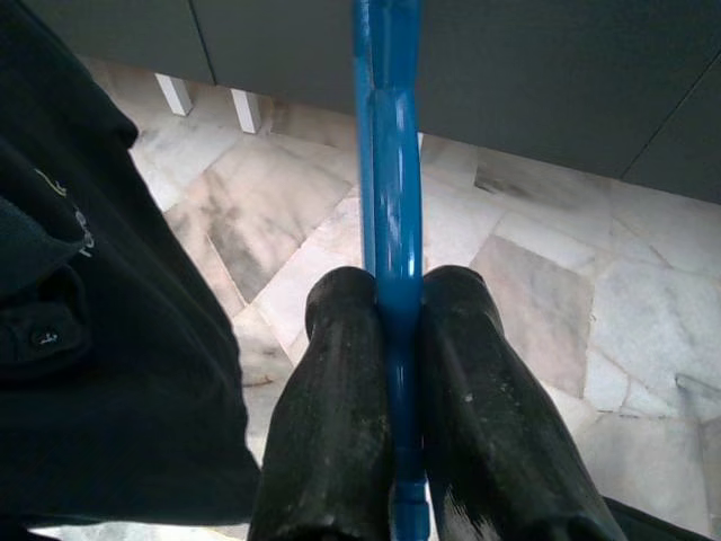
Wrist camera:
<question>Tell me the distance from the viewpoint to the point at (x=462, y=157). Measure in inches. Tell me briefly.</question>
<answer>Seen from the camera, the point at (x=462, y=157) lies at a depth of 41.1 in.</answer>
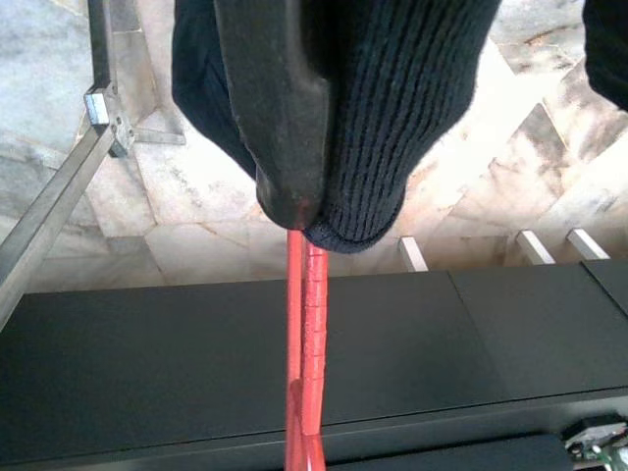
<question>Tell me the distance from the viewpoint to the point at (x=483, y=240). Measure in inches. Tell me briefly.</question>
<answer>Seen from the camera, the point at (x=483, y=240) lies at a depth of 46.8 in.</answer>
